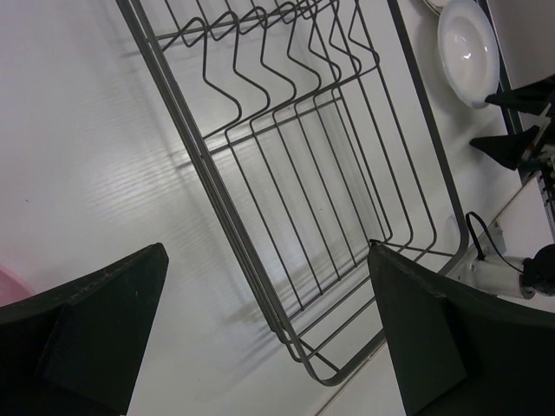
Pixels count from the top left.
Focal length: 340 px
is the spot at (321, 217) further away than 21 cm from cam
Yes

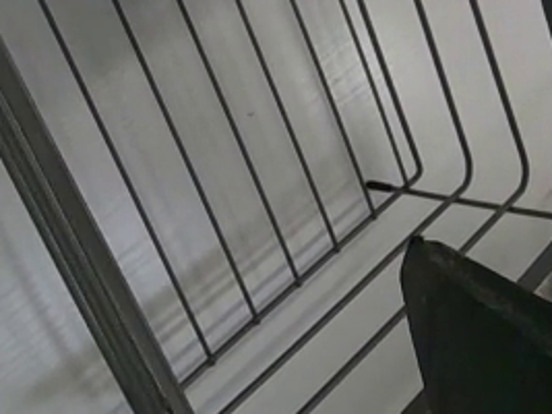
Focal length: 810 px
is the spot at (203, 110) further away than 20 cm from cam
Yes

